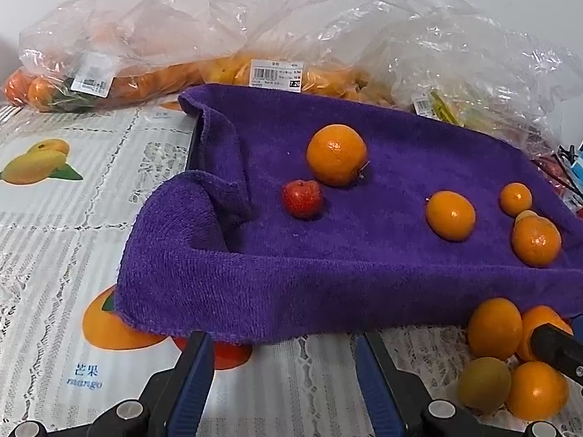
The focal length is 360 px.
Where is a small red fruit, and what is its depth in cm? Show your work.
Pixel: (302, 198)
Edges: (282, 199), (321, 199)
Size in the image = 321 - 282 = 39 px
Physical size: about 2.3 cm
Depth = focal length * physical size / size in the image = 360 * 2.3 / 39 = 21.2 cm
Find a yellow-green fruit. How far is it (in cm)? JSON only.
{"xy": [29, 169], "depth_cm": 21.7}
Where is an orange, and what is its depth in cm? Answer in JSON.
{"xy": [540, 391], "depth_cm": 13.5}
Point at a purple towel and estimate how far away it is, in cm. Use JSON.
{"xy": [214, 258], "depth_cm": 14.0}
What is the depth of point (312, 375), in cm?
15.3
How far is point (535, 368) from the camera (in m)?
0.142
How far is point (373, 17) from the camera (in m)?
0.286
